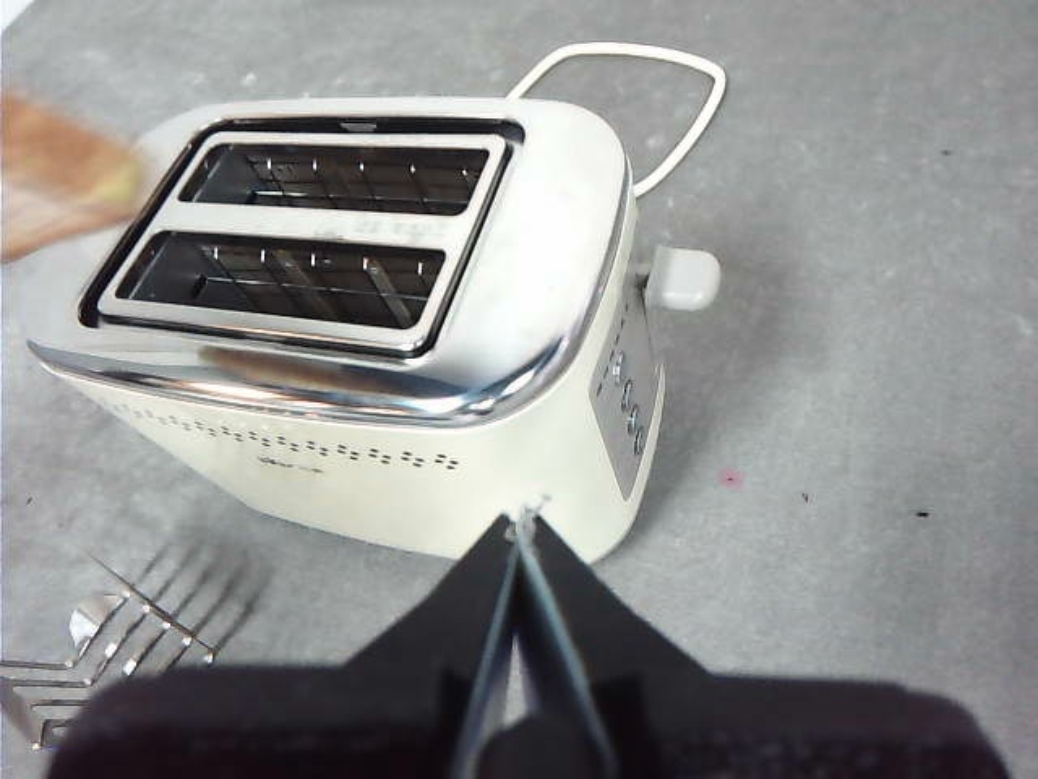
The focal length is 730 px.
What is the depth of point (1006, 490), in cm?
35.9
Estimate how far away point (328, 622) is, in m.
0.411
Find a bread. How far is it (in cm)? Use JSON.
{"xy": [55, 185], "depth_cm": 20.1}
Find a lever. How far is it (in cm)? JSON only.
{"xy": [681, 278], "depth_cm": 30.7}
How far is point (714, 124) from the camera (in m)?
0.535
